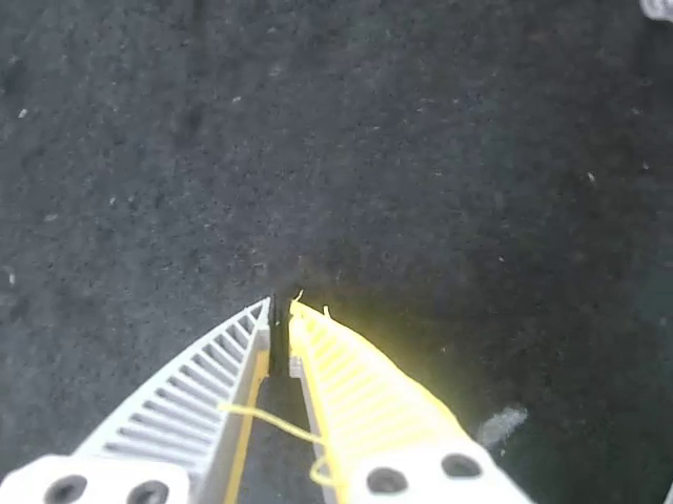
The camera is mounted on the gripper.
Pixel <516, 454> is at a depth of 13.1 cm.
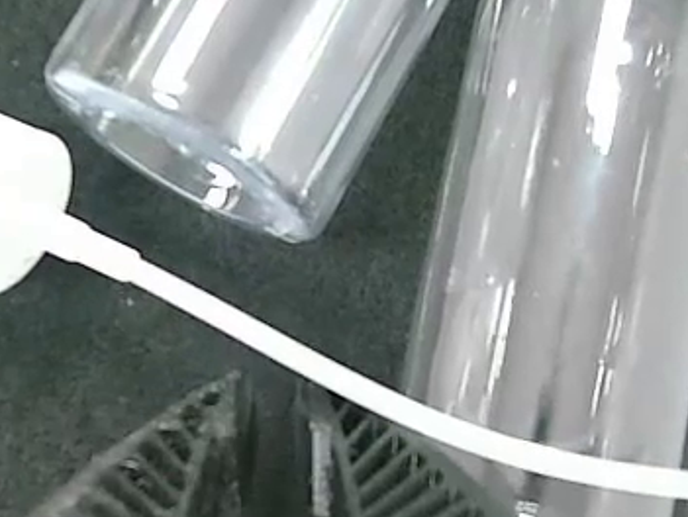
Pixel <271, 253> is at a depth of 15.0 cm.
